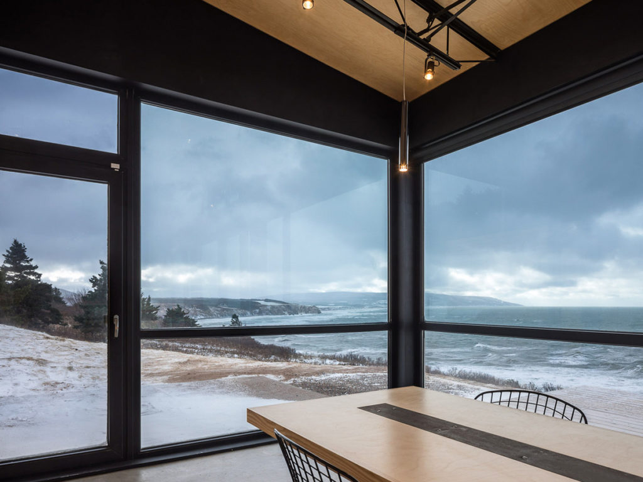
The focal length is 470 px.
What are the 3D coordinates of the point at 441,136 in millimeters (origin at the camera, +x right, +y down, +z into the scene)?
(1134, -991, 4496)

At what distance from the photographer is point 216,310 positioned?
149 inches

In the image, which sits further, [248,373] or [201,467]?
[248,373]

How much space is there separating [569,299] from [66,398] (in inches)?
141

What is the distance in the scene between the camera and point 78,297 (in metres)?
3.20

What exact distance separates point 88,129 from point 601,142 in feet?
11.9

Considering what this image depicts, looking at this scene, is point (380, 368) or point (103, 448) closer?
point (103, 448)

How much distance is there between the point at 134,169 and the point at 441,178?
2814 millimetres

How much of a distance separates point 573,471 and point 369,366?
3214 mm

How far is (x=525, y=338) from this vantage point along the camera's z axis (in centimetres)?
377

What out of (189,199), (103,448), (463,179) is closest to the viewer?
(103,448)

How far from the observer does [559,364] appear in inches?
139

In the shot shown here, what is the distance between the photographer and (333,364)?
4.39 meters

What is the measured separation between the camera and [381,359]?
473cm

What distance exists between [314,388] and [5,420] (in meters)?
2.30

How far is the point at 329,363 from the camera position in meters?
4.36

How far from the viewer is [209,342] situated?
12.2 ft

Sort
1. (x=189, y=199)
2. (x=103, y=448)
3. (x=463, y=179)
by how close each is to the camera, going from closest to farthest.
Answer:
(x=103, y=448) < (x=189, y=199) < (x=463, y=179)

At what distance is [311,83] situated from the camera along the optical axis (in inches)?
169

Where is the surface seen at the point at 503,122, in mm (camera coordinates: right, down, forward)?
(1530, -1002, 3992)

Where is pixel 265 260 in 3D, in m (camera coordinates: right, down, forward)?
(-0.49, 0.17, 4.11)

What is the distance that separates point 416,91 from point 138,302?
322 cm

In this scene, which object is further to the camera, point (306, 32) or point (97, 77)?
point (306, 32)
